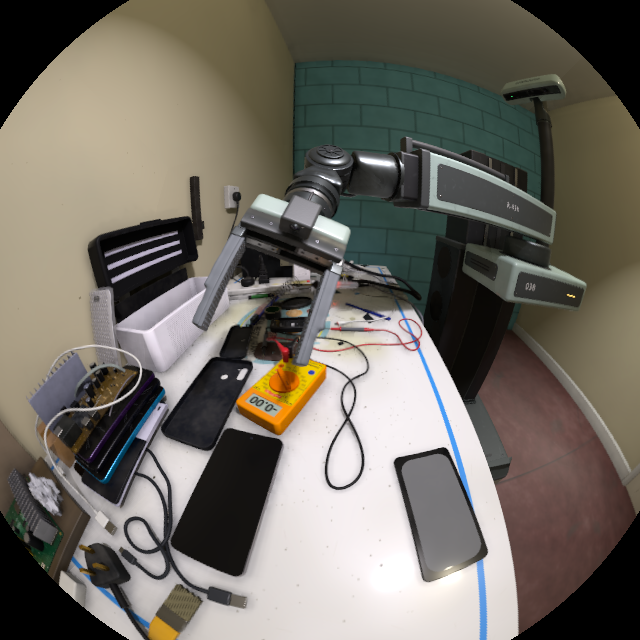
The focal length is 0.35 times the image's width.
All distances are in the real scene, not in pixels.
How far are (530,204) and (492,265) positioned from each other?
0.587 feet

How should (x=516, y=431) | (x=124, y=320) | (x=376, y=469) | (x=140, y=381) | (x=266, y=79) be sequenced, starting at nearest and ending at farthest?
(x=376, y=469)
(x=140, y=381)
(x=124, y=320)
(x=266, y=79)
(x=516, y=431)

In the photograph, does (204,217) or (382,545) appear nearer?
(382,545)

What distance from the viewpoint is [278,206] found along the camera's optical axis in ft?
0.698

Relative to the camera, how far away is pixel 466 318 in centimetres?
63.5

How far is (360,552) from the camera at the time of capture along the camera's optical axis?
0.112m

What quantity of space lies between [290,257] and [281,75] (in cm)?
169.4

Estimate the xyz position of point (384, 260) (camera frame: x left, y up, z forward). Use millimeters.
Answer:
(-534, 493, 1764)

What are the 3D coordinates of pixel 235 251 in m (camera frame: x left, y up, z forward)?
(0.082, 0.067, 0.201)

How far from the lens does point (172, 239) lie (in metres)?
0.428

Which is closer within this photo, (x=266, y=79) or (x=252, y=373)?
(x=252, y=373)

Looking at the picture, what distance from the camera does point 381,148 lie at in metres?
1.336

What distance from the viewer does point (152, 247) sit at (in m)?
0.367

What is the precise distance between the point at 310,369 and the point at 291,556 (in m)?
0.230

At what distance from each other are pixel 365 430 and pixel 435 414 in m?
0.098

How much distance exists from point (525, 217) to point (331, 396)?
524 mm

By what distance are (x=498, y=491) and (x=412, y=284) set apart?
1.665 metres

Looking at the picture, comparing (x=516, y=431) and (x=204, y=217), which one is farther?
(x=516, y=431)

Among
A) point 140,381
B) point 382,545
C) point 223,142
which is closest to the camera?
point 382,545

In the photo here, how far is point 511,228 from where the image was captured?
307 mm

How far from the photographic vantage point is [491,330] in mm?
640

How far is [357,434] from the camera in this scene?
0.743 ft

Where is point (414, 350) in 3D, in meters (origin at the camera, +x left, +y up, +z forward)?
(-0.168, -0.054, 0.372)
